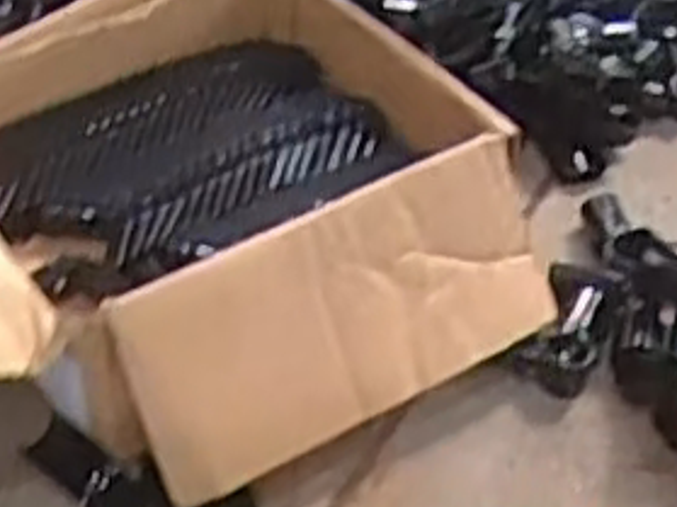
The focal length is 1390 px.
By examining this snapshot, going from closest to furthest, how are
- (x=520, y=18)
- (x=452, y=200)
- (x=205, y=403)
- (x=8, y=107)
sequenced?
(x=205, y=403), (x=452, y=200), (x=8, y=107), (x=520, y=18)

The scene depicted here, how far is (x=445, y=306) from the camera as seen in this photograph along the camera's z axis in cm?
90.6

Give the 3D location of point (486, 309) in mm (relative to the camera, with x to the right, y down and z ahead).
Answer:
(97, 37, 925)

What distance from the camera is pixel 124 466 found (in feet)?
2.85

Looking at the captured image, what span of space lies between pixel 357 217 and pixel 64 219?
0.722ft

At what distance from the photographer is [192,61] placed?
43.28 inches

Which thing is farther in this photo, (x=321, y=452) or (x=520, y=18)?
(x=520, y=18)

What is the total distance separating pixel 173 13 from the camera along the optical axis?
3.507 ft

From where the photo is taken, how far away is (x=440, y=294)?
2.967 ft

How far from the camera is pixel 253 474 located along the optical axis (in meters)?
0.84

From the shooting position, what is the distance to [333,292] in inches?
33.94

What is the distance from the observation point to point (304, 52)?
1.12 meters

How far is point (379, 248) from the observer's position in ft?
2.92

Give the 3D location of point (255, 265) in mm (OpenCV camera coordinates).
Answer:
(-49, 7, 827)

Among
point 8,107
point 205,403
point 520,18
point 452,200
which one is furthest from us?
point 520,18

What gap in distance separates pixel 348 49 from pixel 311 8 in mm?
43

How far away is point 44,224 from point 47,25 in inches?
6.21

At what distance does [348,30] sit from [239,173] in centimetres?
15.9

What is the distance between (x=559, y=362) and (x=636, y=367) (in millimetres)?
51

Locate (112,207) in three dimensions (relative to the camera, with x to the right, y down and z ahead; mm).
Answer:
(-159, -32, 972)

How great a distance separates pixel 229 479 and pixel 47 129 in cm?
36.2

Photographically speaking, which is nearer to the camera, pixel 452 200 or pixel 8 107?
pixel 452 200

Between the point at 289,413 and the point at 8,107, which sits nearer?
the point at 289,413
